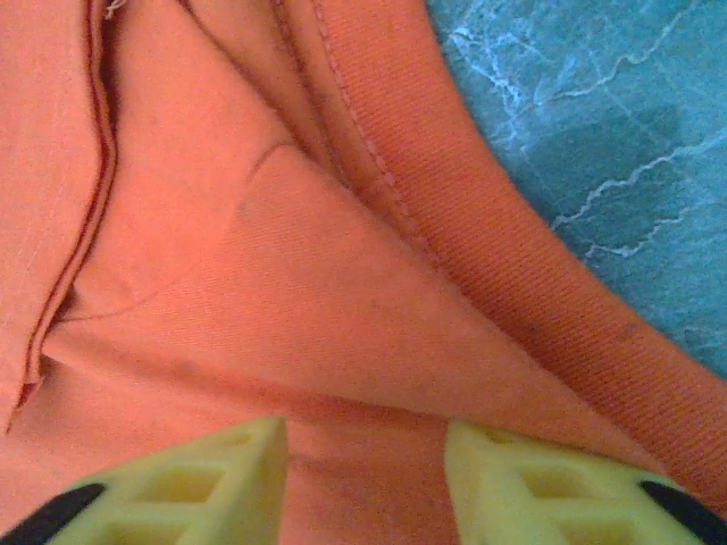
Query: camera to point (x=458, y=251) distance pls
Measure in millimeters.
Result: 83 mm
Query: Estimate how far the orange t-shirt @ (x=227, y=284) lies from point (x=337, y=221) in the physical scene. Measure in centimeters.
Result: 3.1 cm
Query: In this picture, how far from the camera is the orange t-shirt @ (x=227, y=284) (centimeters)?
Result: 9.7 cm
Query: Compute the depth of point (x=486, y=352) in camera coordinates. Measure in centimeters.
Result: 7.5 cm
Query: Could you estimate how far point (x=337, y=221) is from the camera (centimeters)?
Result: 8.3 cm
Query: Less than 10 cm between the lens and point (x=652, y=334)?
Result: yes
